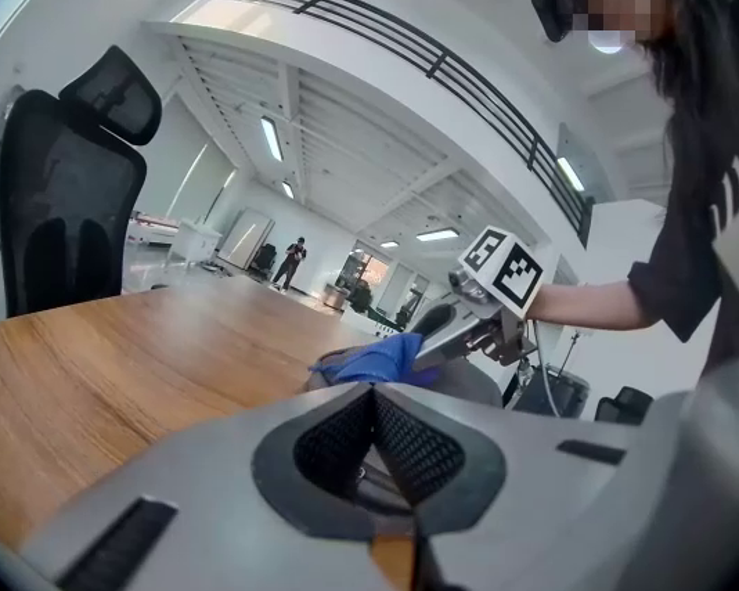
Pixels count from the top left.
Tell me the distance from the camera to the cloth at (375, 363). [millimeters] 200
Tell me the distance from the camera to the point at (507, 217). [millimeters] 2404
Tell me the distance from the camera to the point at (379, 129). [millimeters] 1957
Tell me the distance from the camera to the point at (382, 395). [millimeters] 99
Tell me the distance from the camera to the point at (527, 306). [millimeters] 189
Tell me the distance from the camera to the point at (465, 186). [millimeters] 2264
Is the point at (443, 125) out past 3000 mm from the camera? no
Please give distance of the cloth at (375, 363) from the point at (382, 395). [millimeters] 103
